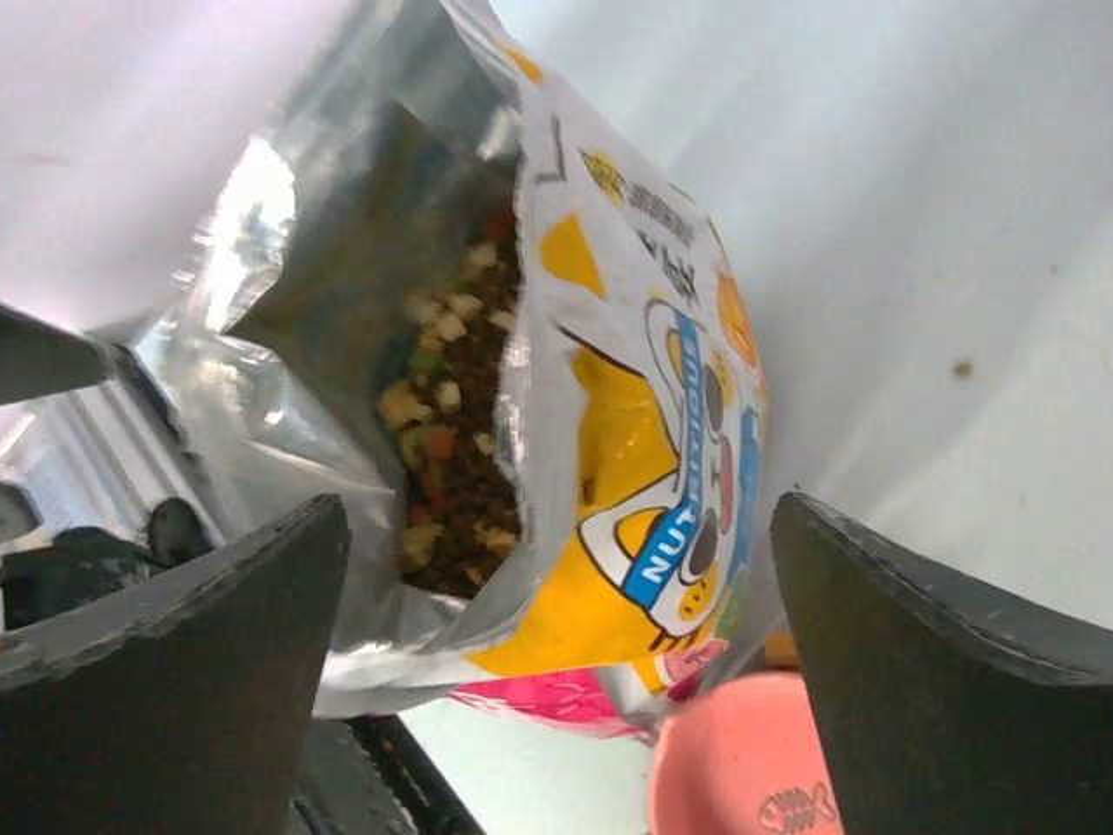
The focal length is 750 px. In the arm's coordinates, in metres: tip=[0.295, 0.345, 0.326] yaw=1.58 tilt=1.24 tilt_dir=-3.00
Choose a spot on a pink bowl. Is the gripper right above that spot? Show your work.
Pink bowl: pixel (738, 783)
Spot straight below the gripper: (665, 564)
Gap right in the picture ≈ -0.015 m, ignoring height (the point only appears right of the landing spot because of the viewpoint)
Gap up in the picture ≈ -0.083 m
Picture right, in the arm's axes = (cos(yaw), sin(yaw)) = (cos(1.58), sin(1.58)) = (-0.009, 1.000)
Picture up, in the arm's axes = (-sin(yaw), cos(yaw)) = (-1.000, -0.009)
Move = gap right × picture right + gap up × picture up = -0.015 × (-0.009, 1.000) + (-0.083) × (-1.000, -0.009) = (0.083, -0.014) m
Target = tip + move = (0.295, 0.345) + (0.083, -0.014) = (0.378, 0.331) m
Distance to move = √(0.083² + (-0.014)²) = 0.084 m
Lined up (within 0.02 m)? 0.084 ≥ 0.02, so no
